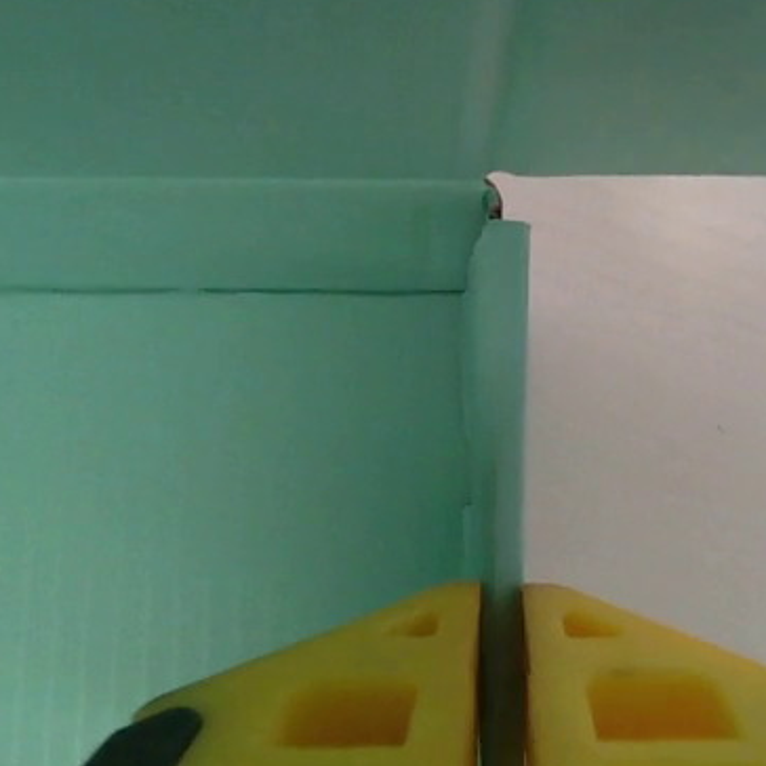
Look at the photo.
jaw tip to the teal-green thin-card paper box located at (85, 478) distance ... 6.7cm
